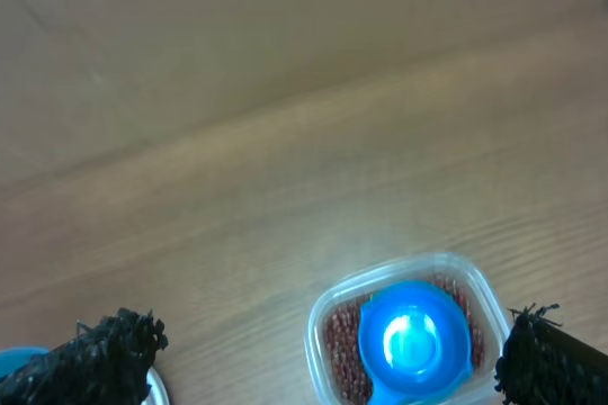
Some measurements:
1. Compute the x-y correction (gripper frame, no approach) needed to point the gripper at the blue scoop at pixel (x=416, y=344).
right by 66 millimetres / down by 158 millimetres
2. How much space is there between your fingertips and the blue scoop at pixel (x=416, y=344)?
roughly 227 millimetres
